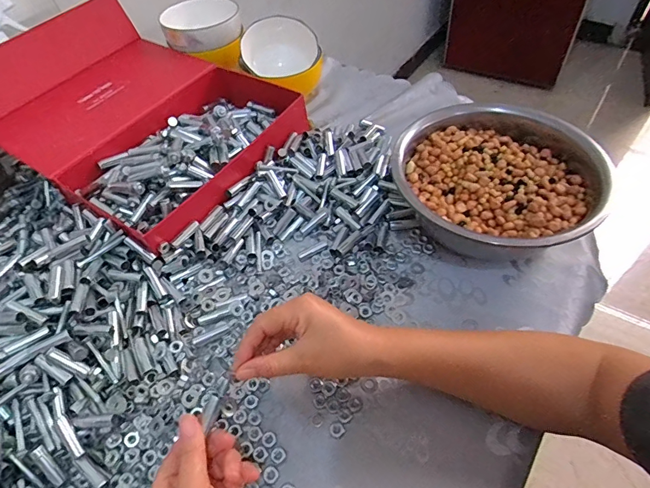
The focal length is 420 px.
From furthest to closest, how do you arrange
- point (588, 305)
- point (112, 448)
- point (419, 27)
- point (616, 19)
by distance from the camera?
point (616, 19), point (419, 27), point (588, 305), point (112, 448)

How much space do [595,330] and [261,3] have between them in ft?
4.374

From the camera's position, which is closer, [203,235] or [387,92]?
[203,235]

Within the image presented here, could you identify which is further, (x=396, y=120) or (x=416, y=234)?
(x=396, y=120)

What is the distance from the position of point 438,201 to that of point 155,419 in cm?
37.0

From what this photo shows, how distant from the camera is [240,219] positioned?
51.0 cm

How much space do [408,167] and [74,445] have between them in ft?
1.467

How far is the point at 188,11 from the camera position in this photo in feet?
2.254

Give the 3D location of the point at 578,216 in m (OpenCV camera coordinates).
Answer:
(0.270, -0.029, 0.444)

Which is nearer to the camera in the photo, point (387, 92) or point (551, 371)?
point (551, 371)

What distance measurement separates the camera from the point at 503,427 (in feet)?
1.246

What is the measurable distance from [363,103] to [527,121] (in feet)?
0.873

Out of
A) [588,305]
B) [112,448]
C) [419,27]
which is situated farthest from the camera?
[419,27]

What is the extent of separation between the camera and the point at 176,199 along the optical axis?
491mm

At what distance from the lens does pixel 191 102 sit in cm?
62.9

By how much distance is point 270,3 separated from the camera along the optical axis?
1123 mm

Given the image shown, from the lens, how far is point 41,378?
39.3cm

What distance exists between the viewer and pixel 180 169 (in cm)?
49.3

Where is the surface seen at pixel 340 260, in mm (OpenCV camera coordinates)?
(18, 20, 488)

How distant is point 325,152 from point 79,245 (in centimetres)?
31.9

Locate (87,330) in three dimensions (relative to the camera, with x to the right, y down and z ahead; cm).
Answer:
(-23.5, 8.5, 41.3)

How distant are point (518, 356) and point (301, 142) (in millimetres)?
381

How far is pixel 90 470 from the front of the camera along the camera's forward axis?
1.208 feet
